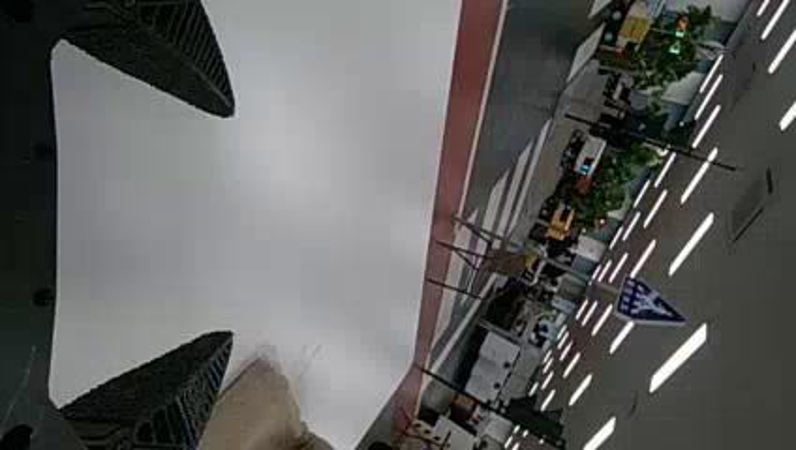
The blue sign measures 0.44 m across.
In this image, the depth of the blue sign is roughly 3.08 m.
